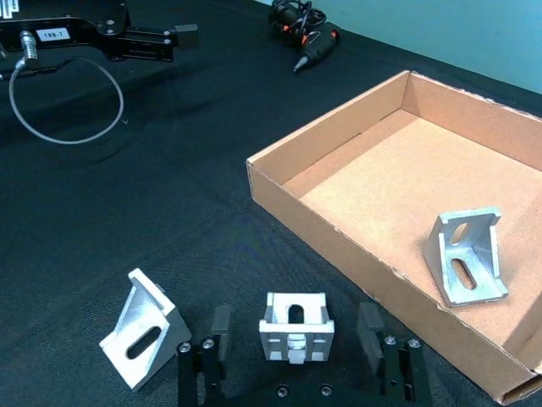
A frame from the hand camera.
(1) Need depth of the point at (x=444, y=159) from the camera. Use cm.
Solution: 29.0 centimeters.
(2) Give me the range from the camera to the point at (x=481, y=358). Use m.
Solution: 0.157 meters.
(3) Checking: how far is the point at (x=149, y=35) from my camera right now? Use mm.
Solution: 266 millimeters.
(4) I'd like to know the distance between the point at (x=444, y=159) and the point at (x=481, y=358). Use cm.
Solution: 18.2 centimeters.
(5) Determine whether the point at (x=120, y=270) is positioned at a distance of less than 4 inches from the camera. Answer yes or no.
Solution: No.
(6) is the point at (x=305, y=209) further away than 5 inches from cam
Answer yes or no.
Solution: Yes.
